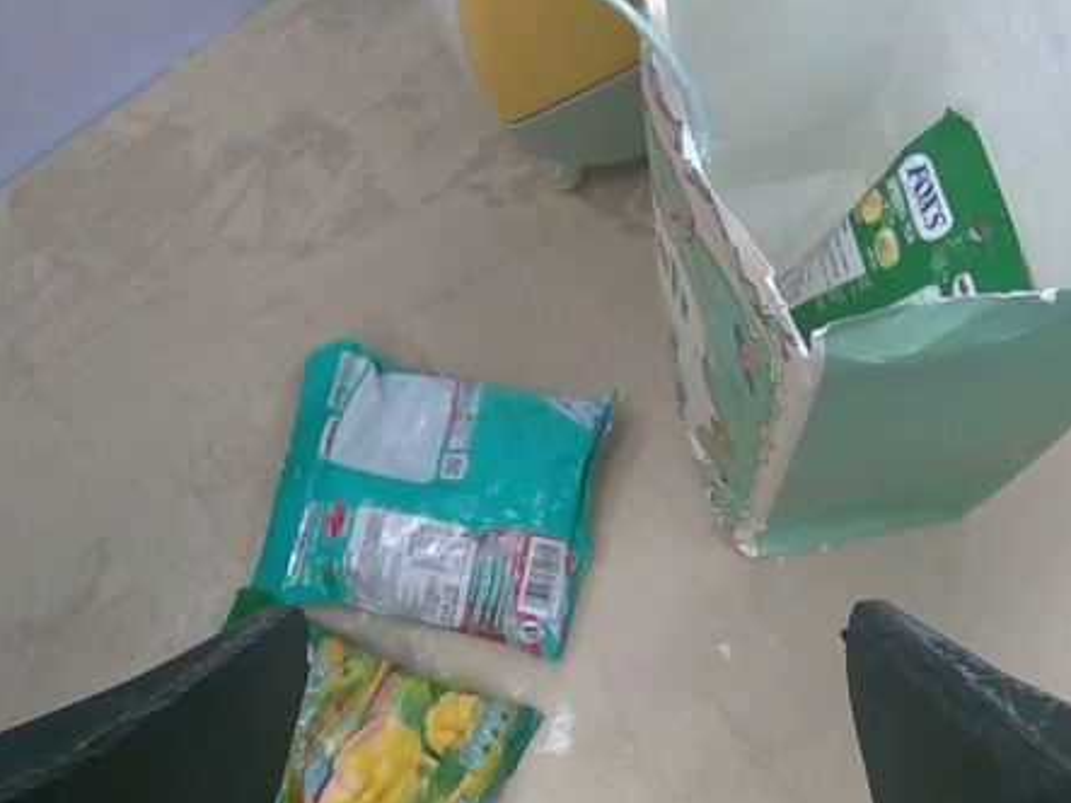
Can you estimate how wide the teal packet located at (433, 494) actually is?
151 mm
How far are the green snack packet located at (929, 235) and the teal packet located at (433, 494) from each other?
252 mm
